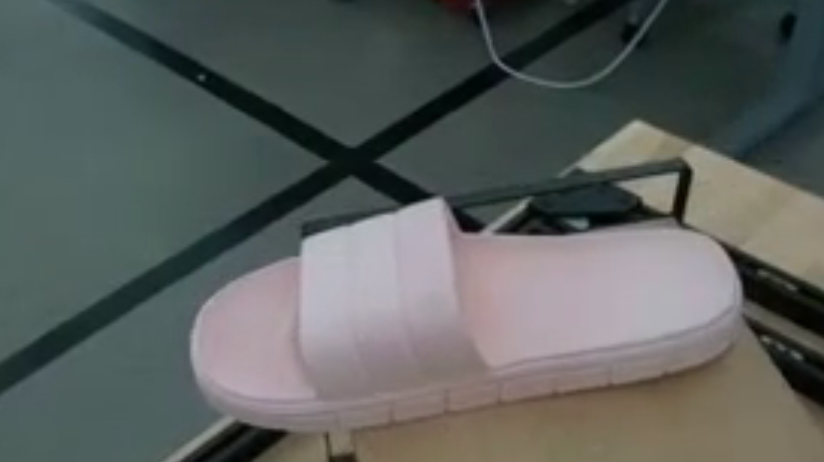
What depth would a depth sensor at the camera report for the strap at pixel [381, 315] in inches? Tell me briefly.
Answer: Somewhere near 16.1 in.
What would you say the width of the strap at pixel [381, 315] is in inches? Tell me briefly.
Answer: I'd estimate 2.7 in.
